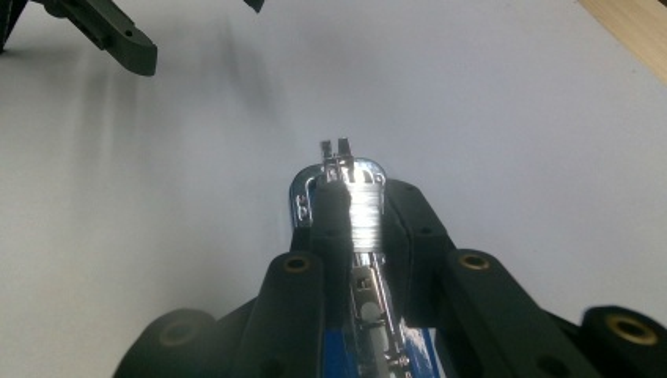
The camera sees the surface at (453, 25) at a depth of 285 mm.
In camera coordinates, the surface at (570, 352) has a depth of 48 mm.
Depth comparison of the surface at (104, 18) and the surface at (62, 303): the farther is the surface at (62, 303).
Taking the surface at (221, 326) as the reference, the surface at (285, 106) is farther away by 182 mm.
